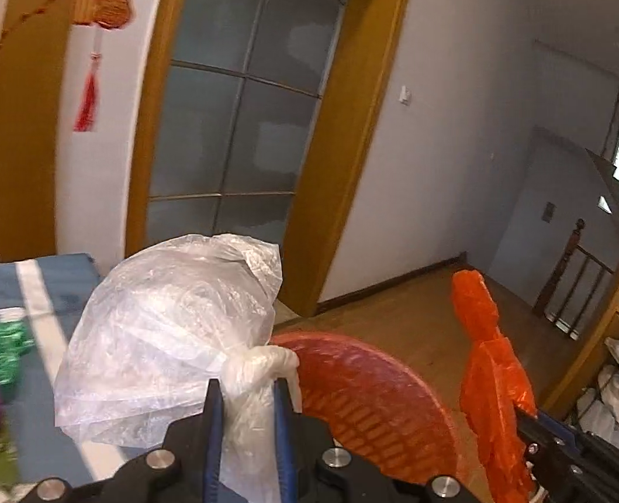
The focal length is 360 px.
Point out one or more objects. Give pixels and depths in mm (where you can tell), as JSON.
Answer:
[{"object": "bed", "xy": [46, 284], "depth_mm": 349}, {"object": "orange bag", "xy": [493, 389], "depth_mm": 158}, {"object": "clear plastic bag", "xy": [163, 343]}, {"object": "orange mesh basket", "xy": [373, 407]}]

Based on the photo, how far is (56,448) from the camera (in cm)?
18.5

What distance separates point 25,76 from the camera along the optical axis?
1.661 ft

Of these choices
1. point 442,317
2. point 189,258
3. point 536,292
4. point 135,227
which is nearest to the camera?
point 189,258

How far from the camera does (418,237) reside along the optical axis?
253.9cm

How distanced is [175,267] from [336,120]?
61.15 inches

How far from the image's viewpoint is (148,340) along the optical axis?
0.119 m

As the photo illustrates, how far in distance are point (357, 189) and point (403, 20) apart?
857 mm

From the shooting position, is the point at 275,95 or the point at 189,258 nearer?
the point at 189,258

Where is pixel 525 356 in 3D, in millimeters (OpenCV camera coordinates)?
(1730, 726, 2362)

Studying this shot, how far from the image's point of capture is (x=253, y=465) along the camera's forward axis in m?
0.107

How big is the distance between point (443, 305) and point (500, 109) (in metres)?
1.866

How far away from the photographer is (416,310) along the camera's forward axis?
93.63 inches

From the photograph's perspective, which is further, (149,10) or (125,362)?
(149,10)

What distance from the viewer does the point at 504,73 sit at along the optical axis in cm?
254.2

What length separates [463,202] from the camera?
9.728 ft

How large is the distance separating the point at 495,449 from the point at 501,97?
3.385m

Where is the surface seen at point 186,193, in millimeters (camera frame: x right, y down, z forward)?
(-471, -236, 1334)
